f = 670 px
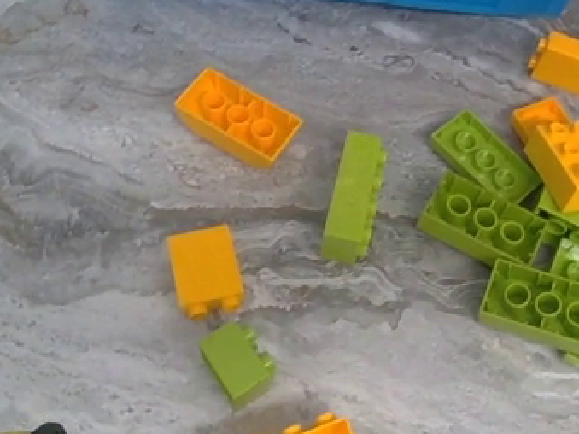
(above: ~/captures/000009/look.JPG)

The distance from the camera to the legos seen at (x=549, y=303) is 33 centimetres.
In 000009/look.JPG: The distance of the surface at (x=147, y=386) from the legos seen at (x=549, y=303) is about 20 centimetres.
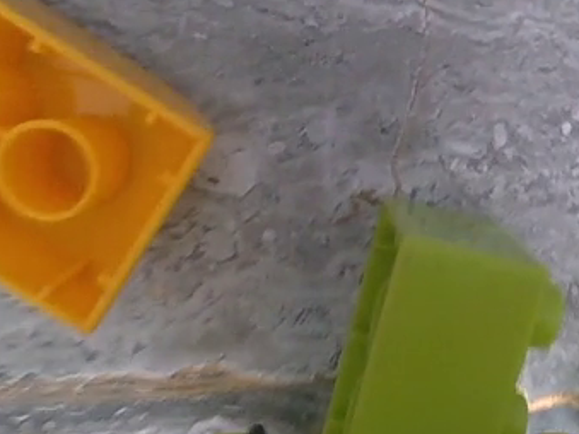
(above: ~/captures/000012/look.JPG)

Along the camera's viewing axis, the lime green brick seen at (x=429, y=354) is 8 centimetres out.
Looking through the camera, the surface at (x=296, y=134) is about 11 centimetres away.
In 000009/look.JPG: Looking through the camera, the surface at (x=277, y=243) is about 37 centimetres away.
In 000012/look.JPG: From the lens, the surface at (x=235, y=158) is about 11 centimetres away.
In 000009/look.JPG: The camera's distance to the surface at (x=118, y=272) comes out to 36 centimetres.
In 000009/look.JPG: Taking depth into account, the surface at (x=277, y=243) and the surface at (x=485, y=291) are 12 centimetres apart.
